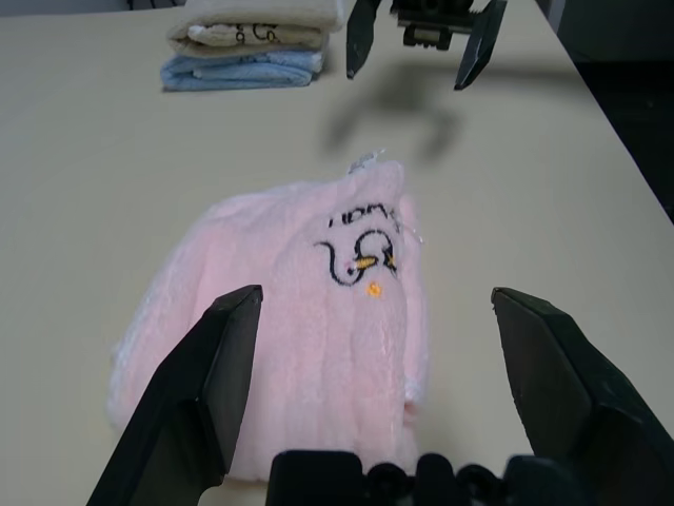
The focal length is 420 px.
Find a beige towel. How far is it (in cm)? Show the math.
Location: (214, 28)
Endpoints: (173, 28), (339, 28)
Size in pixels = 339 − 173 = 166 px
Actual size ≈ 16.2 cm
Depth = focal length × actual size / size in pixels = 420 × 16.2 / 166 = 41.0 cm
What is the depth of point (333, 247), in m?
0.20
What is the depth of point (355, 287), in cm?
18.5
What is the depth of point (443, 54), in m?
0.47
